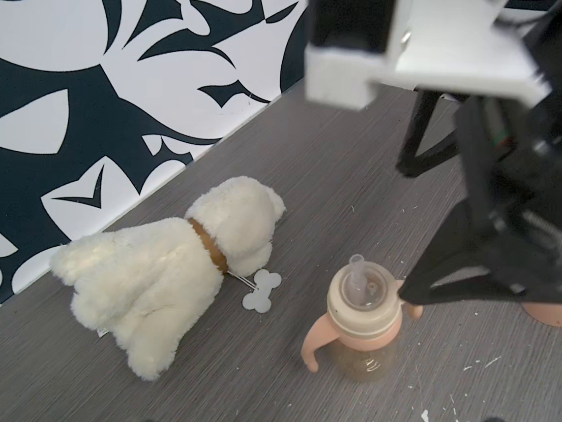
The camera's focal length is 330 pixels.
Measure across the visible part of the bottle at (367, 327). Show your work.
Actual size ≈ 6.5 cm
Opposite edges: (327, 309), (397, 341)
Size in the image = √((397 − 327)² + (341 − 309)²) = 77 px
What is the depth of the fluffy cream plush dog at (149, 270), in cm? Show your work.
Actual size ≈ 20.4 cm
Opposite edges: (94, 329), (238, 177)
Size in the image = √((238 − 94)² + (329 − 177)²) = 209 px
Depth = focal length × actual size ÷ size in the image = 330 × 20.4 ÷ 209 = 32.2 cm
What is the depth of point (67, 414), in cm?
34.6
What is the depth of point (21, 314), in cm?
43.3
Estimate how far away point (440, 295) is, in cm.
17.2
